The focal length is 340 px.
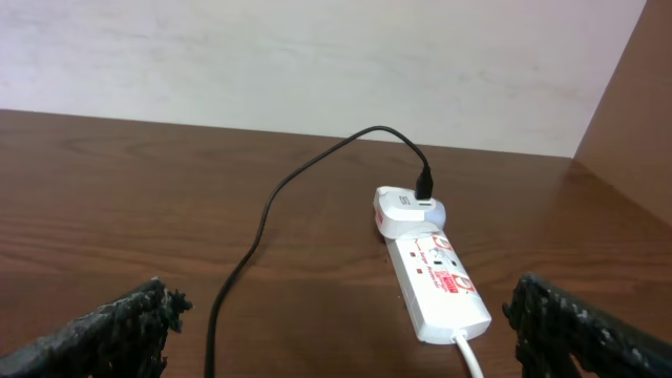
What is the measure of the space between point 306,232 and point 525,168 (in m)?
0.457

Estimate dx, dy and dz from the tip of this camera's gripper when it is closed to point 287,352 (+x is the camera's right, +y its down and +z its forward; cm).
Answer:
(-3.5, 9.1, 16.4)

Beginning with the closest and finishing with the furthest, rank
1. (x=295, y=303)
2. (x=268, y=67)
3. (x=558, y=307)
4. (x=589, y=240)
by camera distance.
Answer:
1. (x=558, y=307)
2. (x=295, y=303)
3. (x=589, y=240)
4. (x=268, y=67)

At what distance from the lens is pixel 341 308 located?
0.300 meters

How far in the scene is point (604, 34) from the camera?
566 millimetres

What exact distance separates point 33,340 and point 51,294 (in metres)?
0.043

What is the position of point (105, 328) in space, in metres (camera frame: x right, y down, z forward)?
(-0.047, 0.029, 0.070)

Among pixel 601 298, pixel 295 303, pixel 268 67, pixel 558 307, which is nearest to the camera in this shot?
pixel 558 307

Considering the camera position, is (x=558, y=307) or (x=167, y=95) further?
(x=167, y=95)

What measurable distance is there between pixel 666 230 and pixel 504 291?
0.347 metres

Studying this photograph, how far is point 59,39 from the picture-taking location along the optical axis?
511mm

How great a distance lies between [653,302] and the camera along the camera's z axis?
35.8 cm

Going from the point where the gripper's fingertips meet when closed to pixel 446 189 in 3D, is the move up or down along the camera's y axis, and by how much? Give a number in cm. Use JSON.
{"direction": "up", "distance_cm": 3.2}

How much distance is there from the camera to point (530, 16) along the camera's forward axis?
543 millimetres

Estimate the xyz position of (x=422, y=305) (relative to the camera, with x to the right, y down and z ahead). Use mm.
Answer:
(75, 98, 284)

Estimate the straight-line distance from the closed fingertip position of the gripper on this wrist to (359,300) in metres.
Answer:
0.228

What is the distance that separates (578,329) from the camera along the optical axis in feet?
0.231

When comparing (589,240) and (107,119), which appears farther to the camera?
(107,119)

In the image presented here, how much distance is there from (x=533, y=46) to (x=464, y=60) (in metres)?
0.119

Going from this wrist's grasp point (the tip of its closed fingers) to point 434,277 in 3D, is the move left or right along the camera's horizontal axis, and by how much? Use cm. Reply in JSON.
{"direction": "right", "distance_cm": 9.2}

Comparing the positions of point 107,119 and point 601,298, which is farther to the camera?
point 107,119

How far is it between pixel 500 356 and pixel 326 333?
14.5 cm

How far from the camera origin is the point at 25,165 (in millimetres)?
426

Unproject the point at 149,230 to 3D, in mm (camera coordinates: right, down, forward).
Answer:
(-191, 45, 354)

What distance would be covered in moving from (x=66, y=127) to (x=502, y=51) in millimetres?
716

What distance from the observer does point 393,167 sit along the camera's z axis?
0.552 m

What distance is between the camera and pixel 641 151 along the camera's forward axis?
0.551 meters
